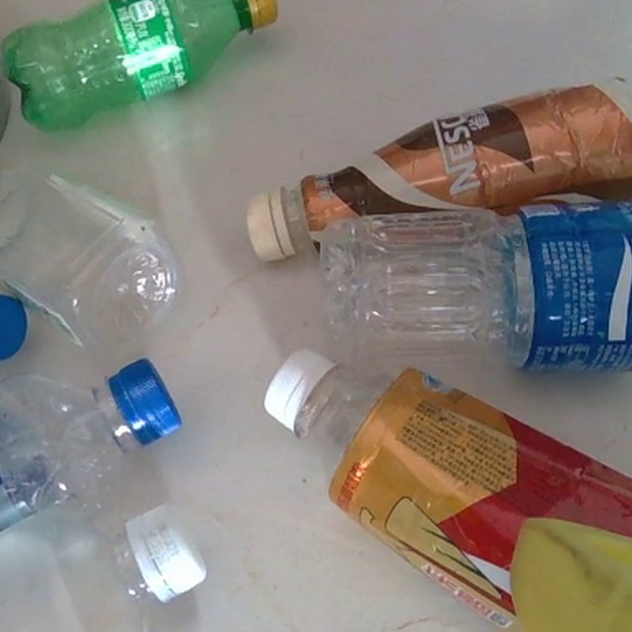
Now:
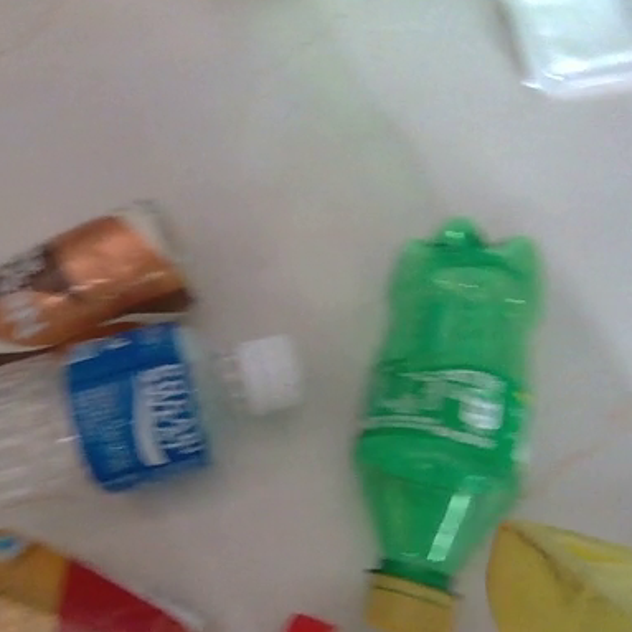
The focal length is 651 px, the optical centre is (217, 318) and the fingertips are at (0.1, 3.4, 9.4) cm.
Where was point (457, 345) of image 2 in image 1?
out of view
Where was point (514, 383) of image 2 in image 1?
out of view
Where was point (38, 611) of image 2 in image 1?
[496, 444]
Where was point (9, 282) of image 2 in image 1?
[452, 135]
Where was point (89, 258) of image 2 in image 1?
[553, 126]
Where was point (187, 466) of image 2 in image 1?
out of view
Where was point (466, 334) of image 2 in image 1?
out of view
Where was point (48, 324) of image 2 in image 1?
[489, 183]
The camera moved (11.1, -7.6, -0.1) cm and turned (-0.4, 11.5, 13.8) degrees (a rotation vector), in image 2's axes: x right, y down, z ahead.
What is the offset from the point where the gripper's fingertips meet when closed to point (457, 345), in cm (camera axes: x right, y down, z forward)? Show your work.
Same point in image 1: out of view, so can't triangulate
Depth by eye ≈ 23.5 cm
Right of the camera = (x - centre x) · depth / focal length = (457 - 217) · 23.5 / 651 = 8.7 cm
Down from the camera = (y - centre y) · depth / focal length = (345 - 318) · 23.5 / 651 = 1.0 cm
Offset = (right, down, depth) - fingertips = (8.7, 1.0, 23.5) - (0.1, 3.4, 9.4) = (8.6, -2.4, 14.1) cm
Between the fingers? no
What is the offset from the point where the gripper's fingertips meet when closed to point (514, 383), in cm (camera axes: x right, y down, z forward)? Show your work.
Same point in image 1: out of view, so can't triangulate
Depth by eye ≈ 23.1 cm
Right of the camera = (x - centre x) · depth / focal length = (514 - 217) · 23.1 / 651 = 10.5 cm
Down from the camera = (y - centre y) · depth / focal length = (383 - 318) · 23.1 / 651 = 2.3 cm
Offset = (right, down, depth) - fingertips = (10.5, 2.3, 23.1) - (0.1, 3.4, 9.4) = (10.4, -1.1, 13.7) cm
Between the fingers? no
